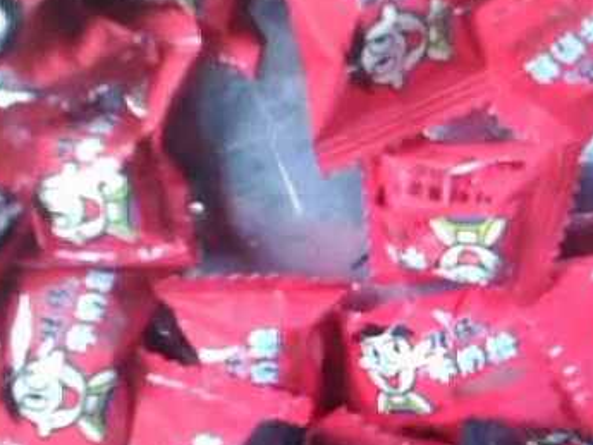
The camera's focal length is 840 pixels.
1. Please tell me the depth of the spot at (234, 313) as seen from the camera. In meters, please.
0.131 m
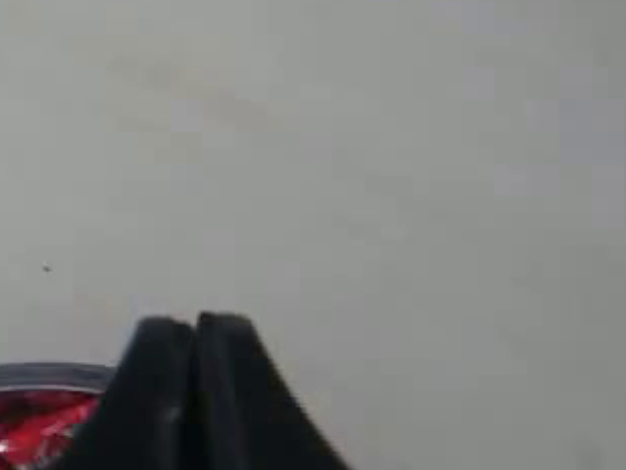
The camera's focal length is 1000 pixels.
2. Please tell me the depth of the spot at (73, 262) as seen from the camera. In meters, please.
0.362 m
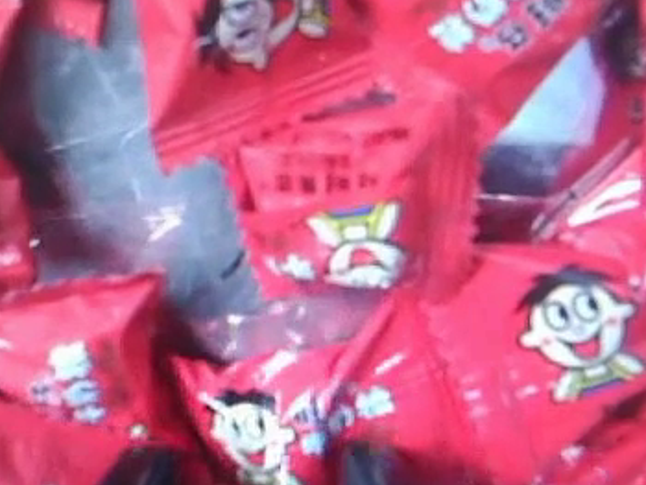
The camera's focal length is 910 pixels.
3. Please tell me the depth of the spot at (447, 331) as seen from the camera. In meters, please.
0.117 m
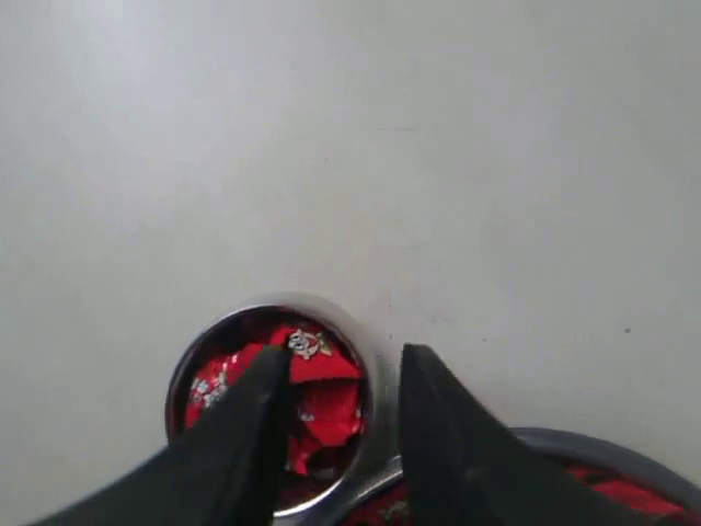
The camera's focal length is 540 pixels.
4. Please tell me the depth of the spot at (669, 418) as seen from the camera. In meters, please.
0.251 m
